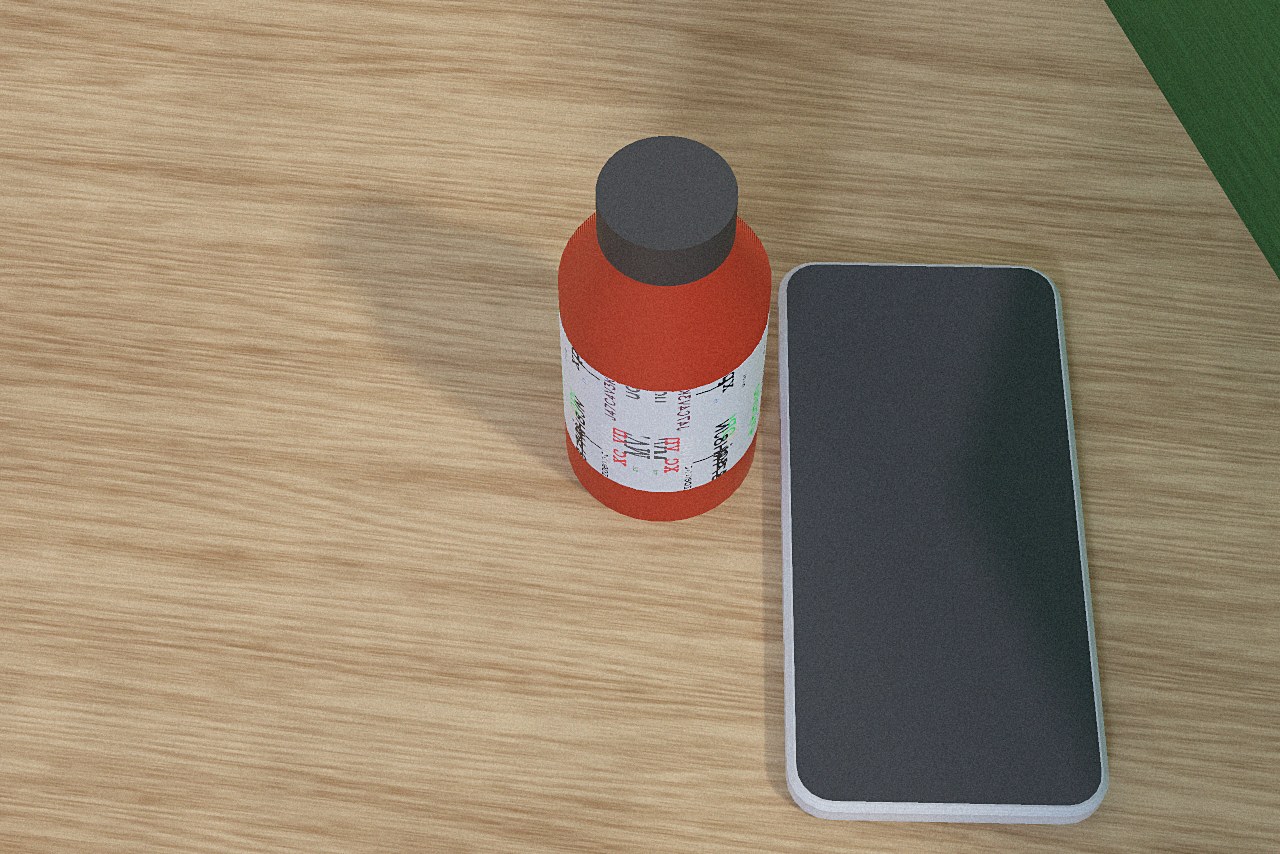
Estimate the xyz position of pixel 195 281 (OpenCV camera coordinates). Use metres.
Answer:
(-0.116, -0.038, 0.553)

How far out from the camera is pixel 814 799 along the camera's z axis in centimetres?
47.2

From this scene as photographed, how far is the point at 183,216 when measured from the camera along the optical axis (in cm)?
56.4

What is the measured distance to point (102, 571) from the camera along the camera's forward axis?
20.05 inches

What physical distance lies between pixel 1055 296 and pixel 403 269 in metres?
0.170

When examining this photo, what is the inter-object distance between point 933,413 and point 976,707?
0.079m

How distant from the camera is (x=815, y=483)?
0.513 m

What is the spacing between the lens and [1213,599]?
506 mm

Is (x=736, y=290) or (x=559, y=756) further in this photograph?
(x=559, y=756)

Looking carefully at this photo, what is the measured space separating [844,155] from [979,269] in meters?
0.055

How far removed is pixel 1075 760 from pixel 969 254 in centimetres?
14.7

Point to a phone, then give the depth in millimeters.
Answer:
(934, 549), 504 millimeters

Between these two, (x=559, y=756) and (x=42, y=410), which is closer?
(x=559, y=756)

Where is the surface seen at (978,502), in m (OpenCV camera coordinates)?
(0.082, 0.018, 0.511)

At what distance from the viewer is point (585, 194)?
56.8cm

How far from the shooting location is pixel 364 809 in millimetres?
478

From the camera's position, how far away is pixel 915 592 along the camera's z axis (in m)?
0.498

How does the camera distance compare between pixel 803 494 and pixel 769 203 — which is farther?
pixel 769 203
